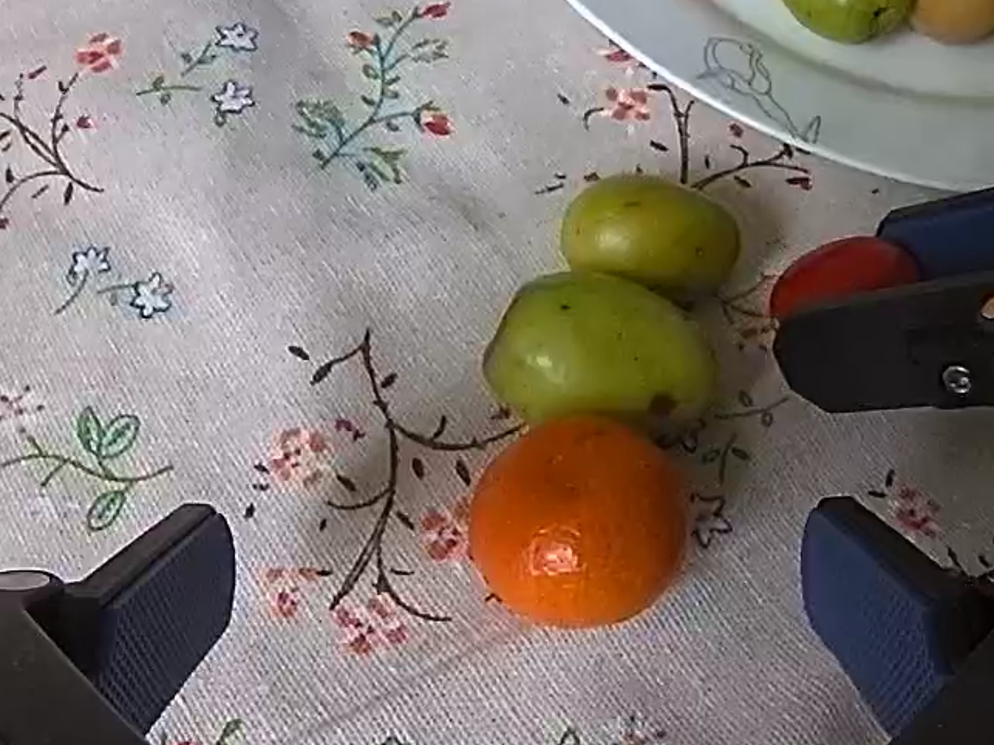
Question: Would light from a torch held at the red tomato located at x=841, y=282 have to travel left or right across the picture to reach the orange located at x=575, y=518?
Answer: left

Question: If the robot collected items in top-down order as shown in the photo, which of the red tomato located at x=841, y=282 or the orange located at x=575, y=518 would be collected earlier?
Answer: the red tomato

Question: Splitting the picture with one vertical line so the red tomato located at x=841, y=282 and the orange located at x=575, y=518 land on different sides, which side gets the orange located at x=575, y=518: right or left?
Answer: left

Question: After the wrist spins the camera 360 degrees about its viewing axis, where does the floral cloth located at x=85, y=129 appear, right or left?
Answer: left

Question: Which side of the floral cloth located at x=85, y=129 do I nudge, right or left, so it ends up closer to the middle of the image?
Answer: left

